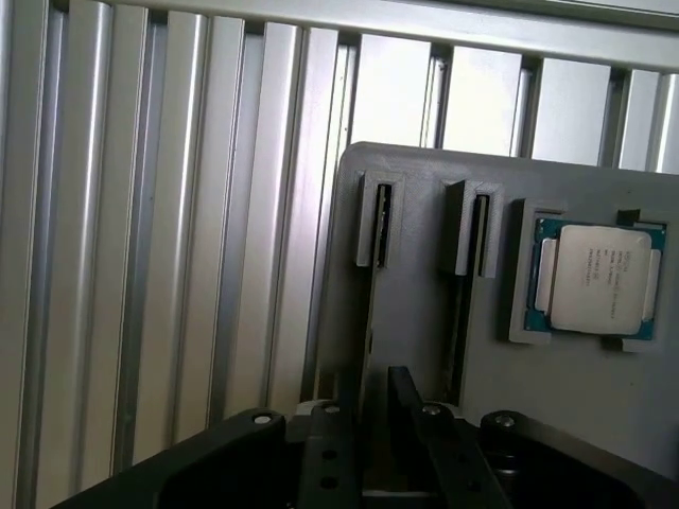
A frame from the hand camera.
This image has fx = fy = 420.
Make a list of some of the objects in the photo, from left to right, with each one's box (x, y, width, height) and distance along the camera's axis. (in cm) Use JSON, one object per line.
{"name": "gray plastic tray", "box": [317, 143, 362, 335], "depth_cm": 17.6}
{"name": "silver computer processor", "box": [547, 225, 104, 110], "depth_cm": 16.4}

